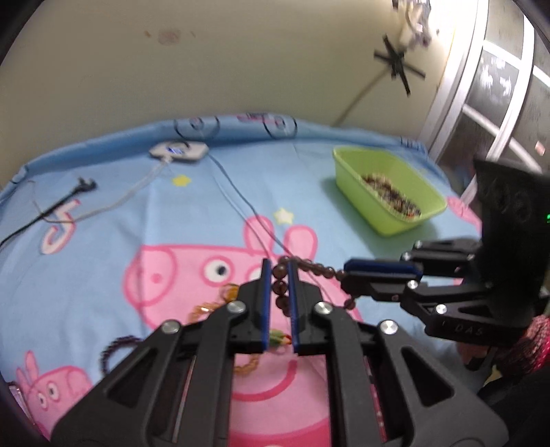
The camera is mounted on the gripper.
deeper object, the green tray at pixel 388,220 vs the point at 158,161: The point at 158,161.
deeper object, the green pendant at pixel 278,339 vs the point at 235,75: The point at 235,75.
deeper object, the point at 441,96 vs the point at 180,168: The point at 441,96.
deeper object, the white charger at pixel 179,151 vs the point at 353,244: The white charger at pixel 179,151.
